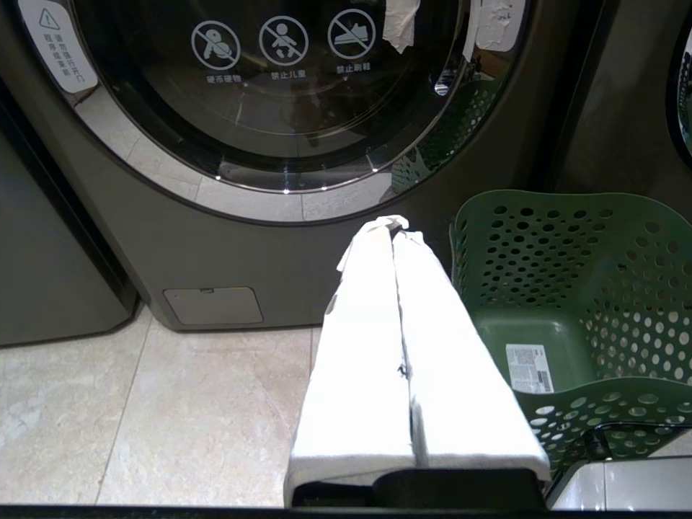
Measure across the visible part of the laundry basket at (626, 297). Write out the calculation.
True size ≈ 32.2 cm
Endpoints: (580, 194), (683, 422)
Size in pixels = sqrt((683 - 580)^2 + (422 - 194)^2) = 250 px
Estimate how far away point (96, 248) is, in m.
0.786
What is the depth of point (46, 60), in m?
0.496
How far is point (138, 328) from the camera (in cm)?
93.1
